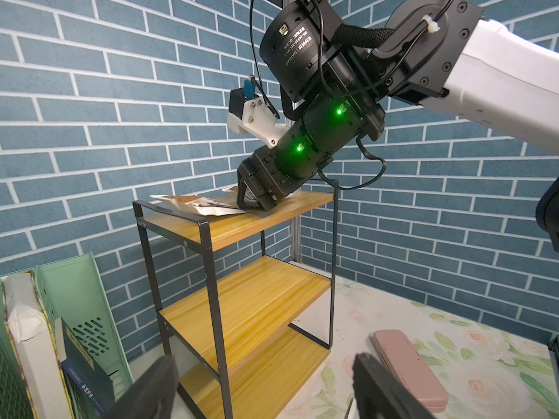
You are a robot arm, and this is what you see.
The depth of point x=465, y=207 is 62.8 cm.
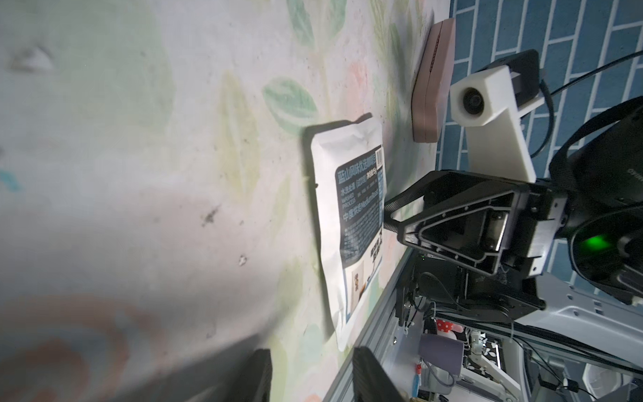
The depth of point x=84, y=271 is 4.5 cm.
